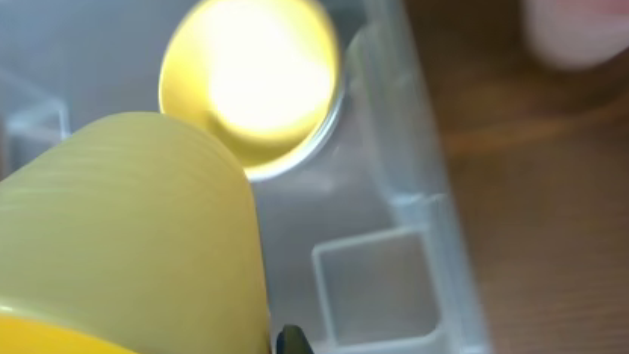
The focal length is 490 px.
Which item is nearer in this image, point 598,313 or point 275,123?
point 598,313

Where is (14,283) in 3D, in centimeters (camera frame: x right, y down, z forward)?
(-3.8, 1.4, 5.8)

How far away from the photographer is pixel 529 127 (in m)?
0.313

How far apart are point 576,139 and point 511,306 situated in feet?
0.345

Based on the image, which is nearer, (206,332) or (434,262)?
(206,332)

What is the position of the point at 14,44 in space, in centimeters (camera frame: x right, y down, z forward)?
(-21.1, -9.3, 32.4)

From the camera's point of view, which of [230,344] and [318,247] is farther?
[318,247]

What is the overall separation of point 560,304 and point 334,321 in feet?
0.435

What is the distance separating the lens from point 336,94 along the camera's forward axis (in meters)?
0.280

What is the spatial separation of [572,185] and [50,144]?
1.321 ft

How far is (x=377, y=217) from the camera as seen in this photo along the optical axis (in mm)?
329

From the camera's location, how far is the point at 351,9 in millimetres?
352

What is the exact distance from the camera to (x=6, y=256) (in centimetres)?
6.3

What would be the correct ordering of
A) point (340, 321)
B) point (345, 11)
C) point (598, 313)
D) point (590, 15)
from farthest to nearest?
point (345, 11)
point (340, 321)
point (598, 313)
point (590, 15)

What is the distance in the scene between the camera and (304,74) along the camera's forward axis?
326 millimetres

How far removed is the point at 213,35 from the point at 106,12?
2.96 inches

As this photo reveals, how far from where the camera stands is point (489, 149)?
1.043 feet

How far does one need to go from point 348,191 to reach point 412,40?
0.111 m

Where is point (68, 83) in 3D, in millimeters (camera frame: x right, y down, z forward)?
(-204, -77, 388)

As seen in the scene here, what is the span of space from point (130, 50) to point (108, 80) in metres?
0.046

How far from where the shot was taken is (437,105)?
0.331m

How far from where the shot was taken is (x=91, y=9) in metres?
0.311

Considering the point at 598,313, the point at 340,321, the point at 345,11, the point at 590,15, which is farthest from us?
the point at 345,11
